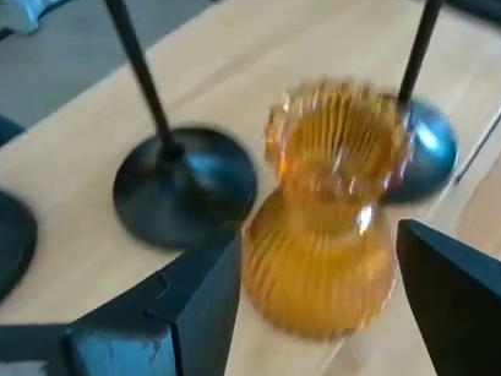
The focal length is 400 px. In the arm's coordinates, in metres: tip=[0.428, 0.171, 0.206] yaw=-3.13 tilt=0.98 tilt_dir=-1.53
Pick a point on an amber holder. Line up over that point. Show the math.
Amber holder: pixel (322, 232)
Going straight down, the gripper lands at: (322, 293)
Error right in the image ≈ 0.000 m
Error up in the image ≈ 0.012 m
Image right, in the arm's axes = (cos(yaw), sin(yaw)) = (cos(-3.13), sin(-3.13)) = (-1.000, -0.012)
Image up, in the arm's axes = (-sin(yaw), cos(yaw)) = (0.012, -1.000)
Move = error right · image right + error up · image up = 0.000 · (-1.000, -0.012) + 0.012 · (0.012, -1.000) = (0.000, -0.012) m
Goal = tip + move = (0.428, 0.171) + (0.000, -0.012) = (0.428, 0.159) m
Length of the move = √(0.000² + (-0.012)²) = 0.012 m
Lined up before moving (within 0.02 m)? 0.012 < 0.02, so yes
